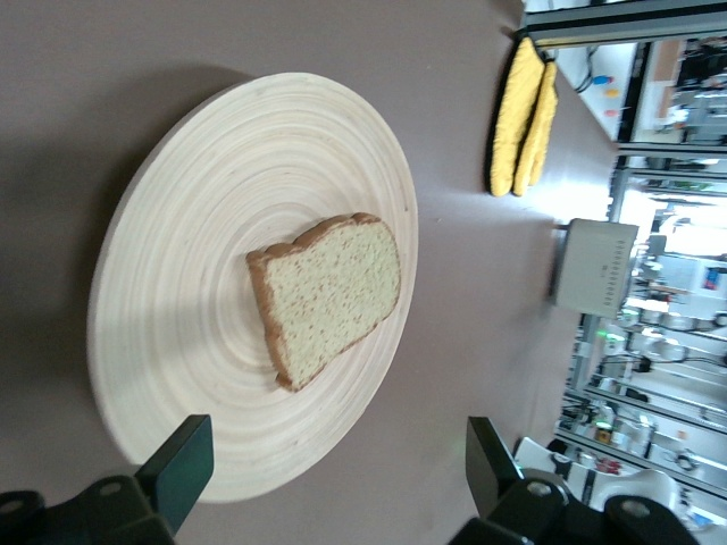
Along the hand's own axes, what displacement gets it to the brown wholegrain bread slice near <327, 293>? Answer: 22 millimeters to the left, 32 millimeters up and 196 millimeters forward from the fingertips.
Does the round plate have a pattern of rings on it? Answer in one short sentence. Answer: Yes, it has a pattern of rings on its surface.
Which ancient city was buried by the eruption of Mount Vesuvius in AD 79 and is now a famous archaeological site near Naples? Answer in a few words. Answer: Pompeii, in Italy
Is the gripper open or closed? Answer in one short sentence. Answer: The gripper is open.
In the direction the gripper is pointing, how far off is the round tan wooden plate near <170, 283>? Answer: The round tan wooden plate near <170, 283>: 94 millimeters.
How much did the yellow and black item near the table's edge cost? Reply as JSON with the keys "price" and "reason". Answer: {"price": null, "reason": "The price can't be told from the photo."}
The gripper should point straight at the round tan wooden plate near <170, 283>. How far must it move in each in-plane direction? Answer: Slide 103 millimeters to the left and 51 millimeters up.
